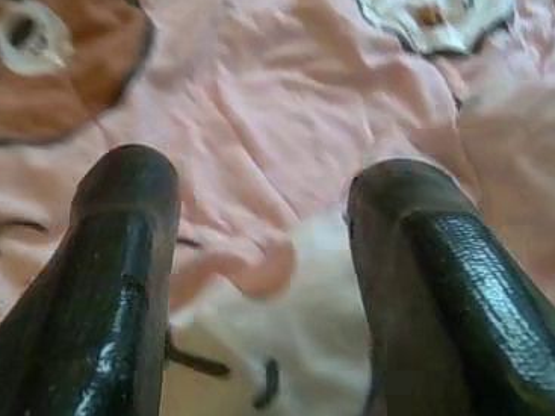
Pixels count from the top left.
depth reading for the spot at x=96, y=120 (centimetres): 36.1
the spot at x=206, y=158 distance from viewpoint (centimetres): 37.1
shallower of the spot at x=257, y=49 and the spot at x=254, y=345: spot at x=254, y=345
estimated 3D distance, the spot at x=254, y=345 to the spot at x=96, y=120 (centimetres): 20.3
